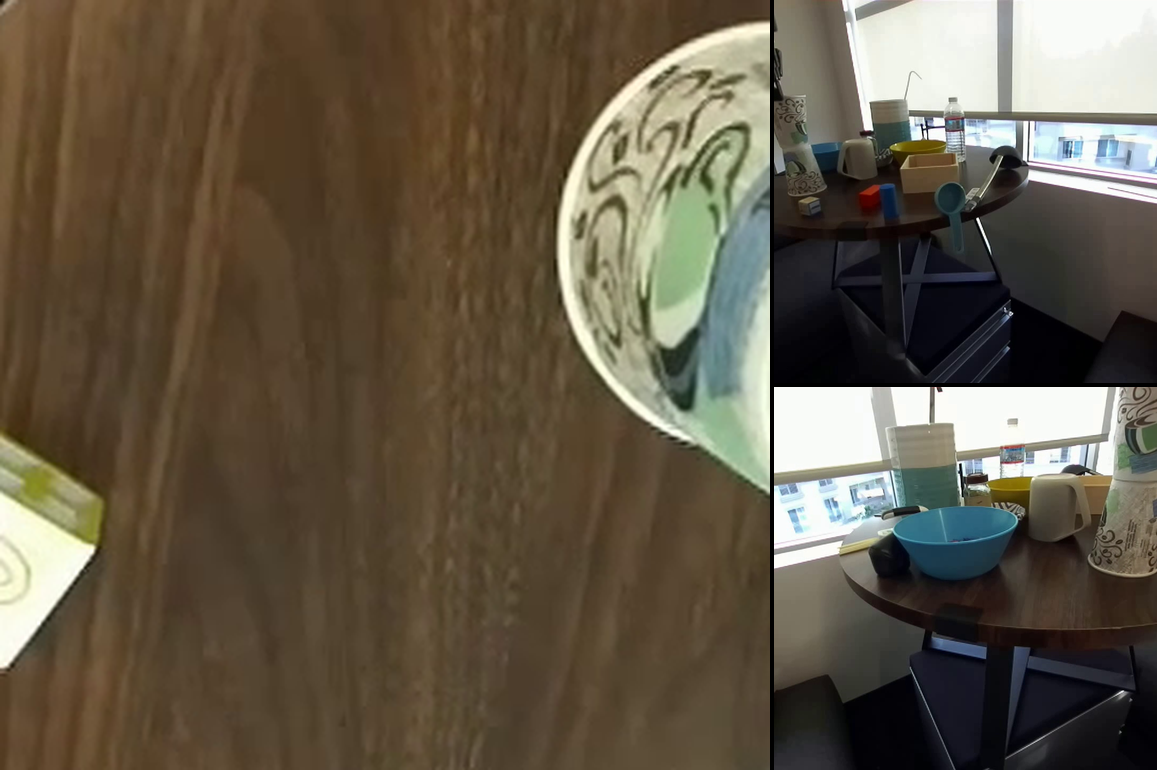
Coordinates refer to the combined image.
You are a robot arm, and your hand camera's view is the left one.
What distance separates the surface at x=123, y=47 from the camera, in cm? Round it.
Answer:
The camera is 36 centimeters from the surface at x=123, y=47.
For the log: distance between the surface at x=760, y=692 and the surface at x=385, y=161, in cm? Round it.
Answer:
15 centimeters or so.
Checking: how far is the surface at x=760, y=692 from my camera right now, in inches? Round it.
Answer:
It's about 16 inches away.
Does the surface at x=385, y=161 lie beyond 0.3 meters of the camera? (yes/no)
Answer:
Yes.
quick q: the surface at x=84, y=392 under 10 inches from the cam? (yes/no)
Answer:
No.
